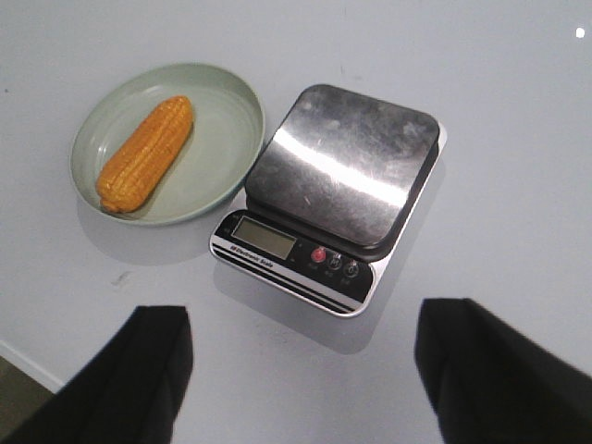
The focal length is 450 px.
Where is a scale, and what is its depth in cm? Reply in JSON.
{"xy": [313, 226], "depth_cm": 37.5}
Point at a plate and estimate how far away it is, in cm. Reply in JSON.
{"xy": [220, 150], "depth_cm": 45.9}
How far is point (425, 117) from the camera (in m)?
0.404
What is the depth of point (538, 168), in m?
0.407
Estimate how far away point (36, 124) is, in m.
0.525
